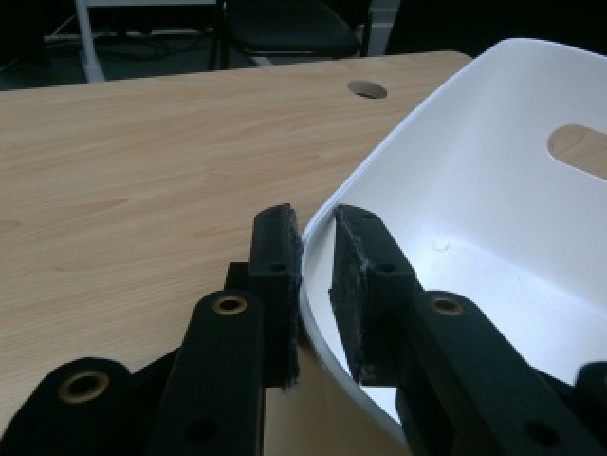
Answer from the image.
In camera coordinates, the spot at (14, 29) has a depth of 135.5 cm.
distance from the spot at (302, 171) to the spot at (602, 29) is roughly 94.8 cm
The spot at (552, 69) is at a depth of 23.5 cm.
With the spot at (122, 84) set to zero depth, the spot at (40, 42) sits at 92.0 cm.
